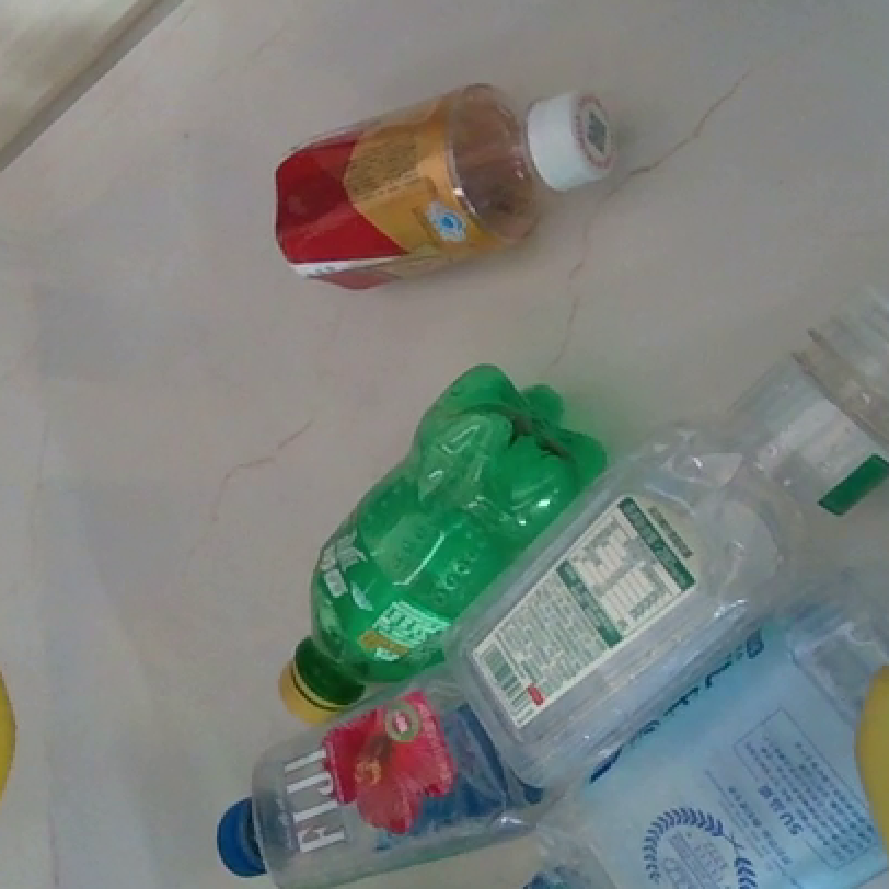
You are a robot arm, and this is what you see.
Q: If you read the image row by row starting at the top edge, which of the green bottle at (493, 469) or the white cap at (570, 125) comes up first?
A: The white cap.
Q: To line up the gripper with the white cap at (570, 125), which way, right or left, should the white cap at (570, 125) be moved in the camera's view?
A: Left.
